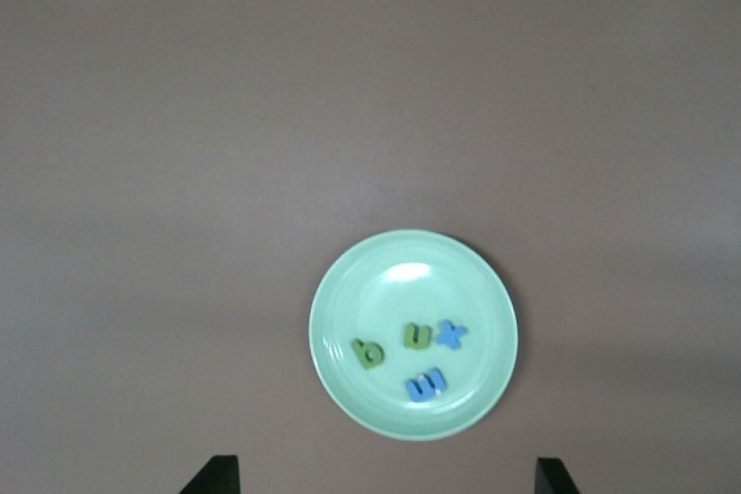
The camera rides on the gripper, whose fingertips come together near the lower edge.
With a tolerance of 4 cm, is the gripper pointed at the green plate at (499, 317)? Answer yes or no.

no

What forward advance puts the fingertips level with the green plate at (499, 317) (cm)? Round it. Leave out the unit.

30

